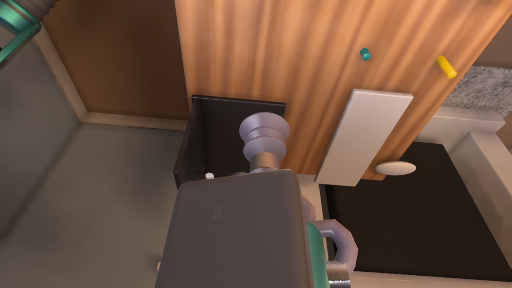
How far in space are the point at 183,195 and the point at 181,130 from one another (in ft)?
5.568

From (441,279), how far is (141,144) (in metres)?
1.602

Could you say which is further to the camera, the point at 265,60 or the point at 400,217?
the point at 400,217

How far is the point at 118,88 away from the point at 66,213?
723mm

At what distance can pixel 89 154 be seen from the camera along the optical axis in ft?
5.069

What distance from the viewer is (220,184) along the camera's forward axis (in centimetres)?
6.8

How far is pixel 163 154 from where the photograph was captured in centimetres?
158.8

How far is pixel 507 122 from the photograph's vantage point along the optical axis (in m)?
1.660

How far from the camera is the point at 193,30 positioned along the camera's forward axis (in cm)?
54.0

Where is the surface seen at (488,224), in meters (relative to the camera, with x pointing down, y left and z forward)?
(0.410, -1.185, 1.388)

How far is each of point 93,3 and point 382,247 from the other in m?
1.664

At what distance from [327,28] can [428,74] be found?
256 mm

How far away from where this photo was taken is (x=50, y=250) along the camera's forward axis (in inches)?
46.96

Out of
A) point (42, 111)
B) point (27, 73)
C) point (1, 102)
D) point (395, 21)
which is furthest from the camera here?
point (42, 111)

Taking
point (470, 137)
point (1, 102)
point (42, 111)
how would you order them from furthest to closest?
point (470, 137), point (42, 111), point (1, 102)

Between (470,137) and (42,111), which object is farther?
(470,137)

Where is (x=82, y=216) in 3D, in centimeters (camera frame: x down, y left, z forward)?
(34.7, 83.1, 130.5)

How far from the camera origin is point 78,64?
1.477 metres

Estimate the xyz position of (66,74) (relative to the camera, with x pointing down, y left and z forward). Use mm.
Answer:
(-386, 1053, 1513)

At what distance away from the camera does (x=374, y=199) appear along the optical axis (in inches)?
51.36

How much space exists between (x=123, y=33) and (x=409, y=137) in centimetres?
132.7

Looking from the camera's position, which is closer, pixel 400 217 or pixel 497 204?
pixel 400 217

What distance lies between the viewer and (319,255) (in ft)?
0.271
